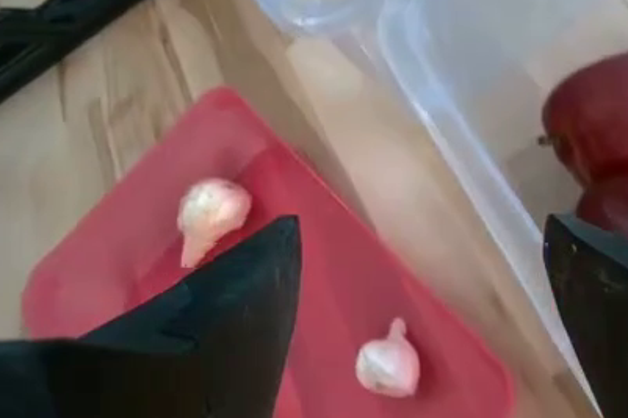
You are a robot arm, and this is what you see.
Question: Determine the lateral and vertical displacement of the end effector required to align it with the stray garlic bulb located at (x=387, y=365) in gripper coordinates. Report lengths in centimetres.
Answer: Go 1.0 cm left and 14.3 cm down.

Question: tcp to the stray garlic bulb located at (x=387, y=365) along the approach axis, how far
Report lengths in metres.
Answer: Something like 0.112 m.

